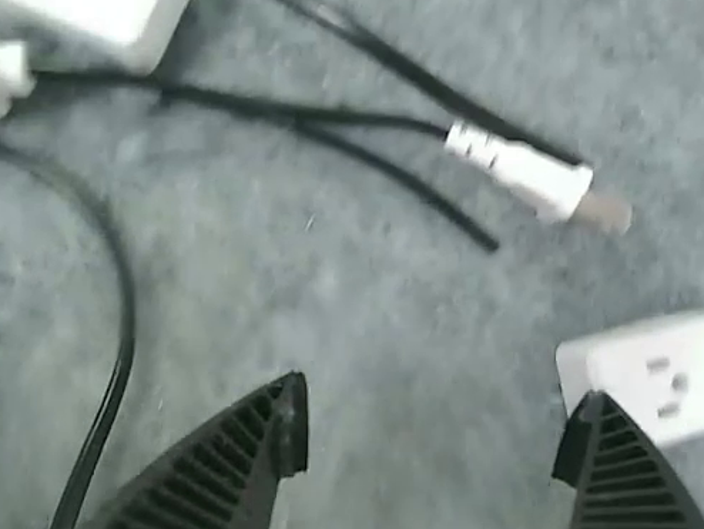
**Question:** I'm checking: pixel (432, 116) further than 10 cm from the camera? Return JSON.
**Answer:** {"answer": true}

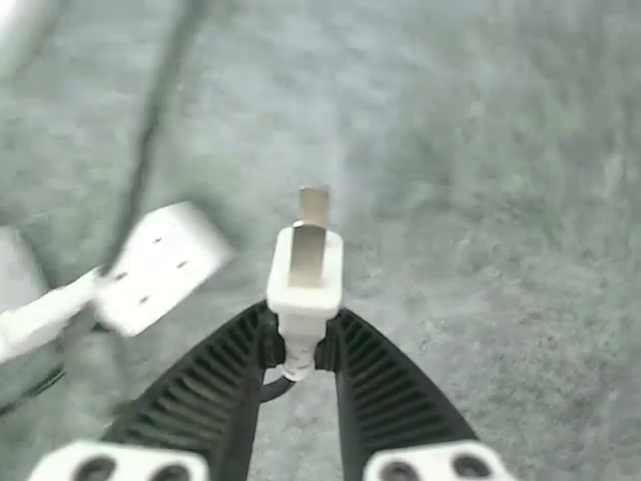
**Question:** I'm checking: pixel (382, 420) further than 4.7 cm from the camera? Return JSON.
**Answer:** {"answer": true}

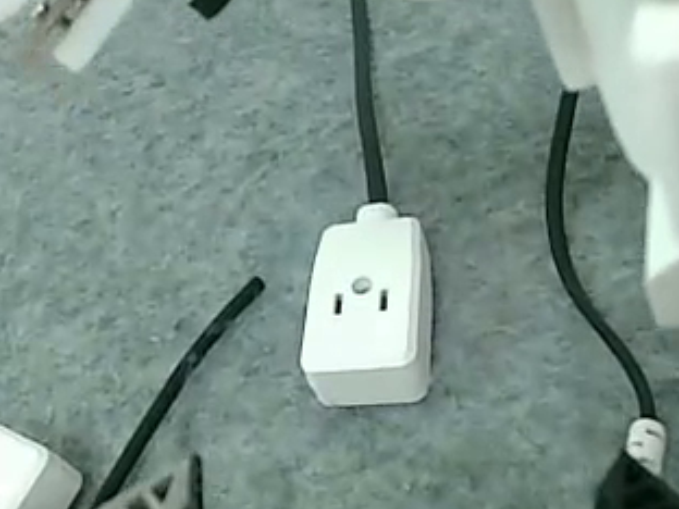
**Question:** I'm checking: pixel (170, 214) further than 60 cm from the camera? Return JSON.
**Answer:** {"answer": false}

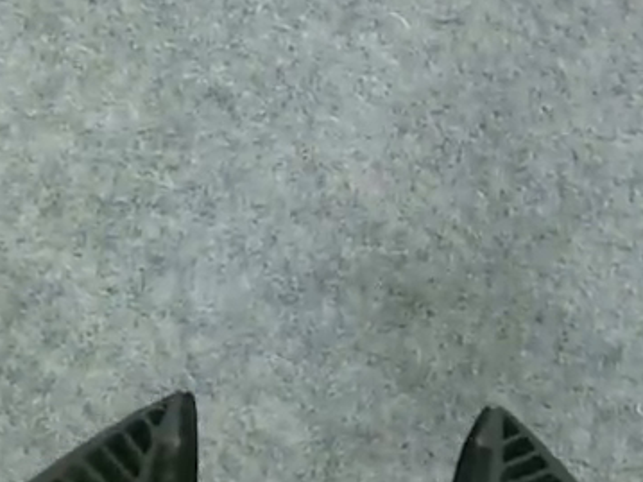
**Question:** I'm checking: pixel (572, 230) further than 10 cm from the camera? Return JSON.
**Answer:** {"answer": true}

